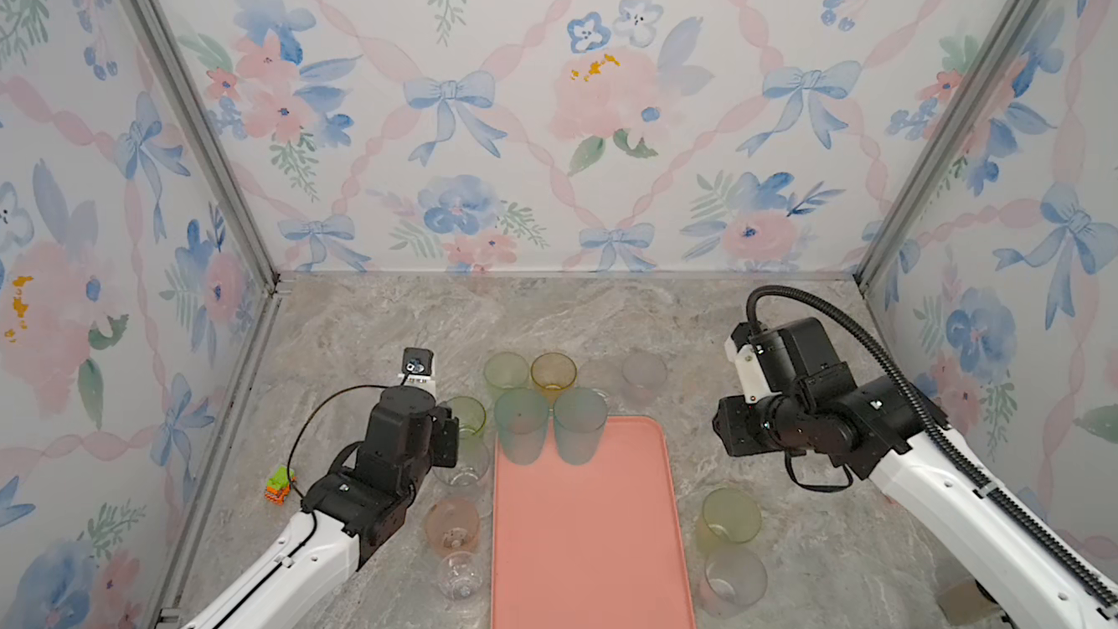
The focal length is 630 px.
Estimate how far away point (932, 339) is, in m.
1.095
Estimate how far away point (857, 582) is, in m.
0.870
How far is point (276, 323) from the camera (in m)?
1.200
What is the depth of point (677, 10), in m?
0.907
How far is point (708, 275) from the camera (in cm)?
127.7
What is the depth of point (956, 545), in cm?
47.7
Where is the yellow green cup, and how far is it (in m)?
(722, 522), 0.910 m
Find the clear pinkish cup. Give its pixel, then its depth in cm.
(733, 580), 84.5 cm
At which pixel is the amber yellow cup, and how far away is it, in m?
(555, 366), 1.027 m
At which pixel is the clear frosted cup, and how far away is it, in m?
(610, 384), 1.068 m
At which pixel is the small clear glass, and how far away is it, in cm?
(460, 577), 86.7 cm
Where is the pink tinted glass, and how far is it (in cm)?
(452, 528), 90.7 cm
